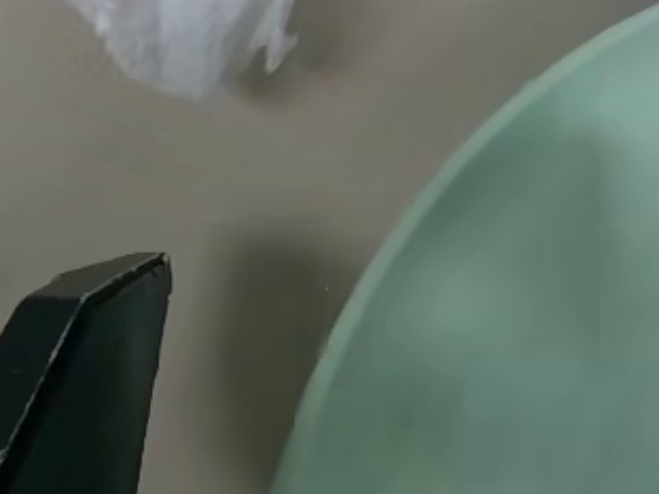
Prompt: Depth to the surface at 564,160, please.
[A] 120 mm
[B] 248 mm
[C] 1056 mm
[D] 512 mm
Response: [A] 120 mm

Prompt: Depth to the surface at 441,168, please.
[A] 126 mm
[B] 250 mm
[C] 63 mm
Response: [A] 126 mm

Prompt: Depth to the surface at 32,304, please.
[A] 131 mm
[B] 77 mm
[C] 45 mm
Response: [B] 77 mm

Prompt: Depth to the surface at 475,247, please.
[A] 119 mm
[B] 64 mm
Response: [A] 119 mm

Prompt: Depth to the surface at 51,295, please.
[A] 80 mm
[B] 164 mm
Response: [A] 80 mm

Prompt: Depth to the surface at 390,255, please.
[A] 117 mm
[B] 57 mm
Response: [A] 117 mm

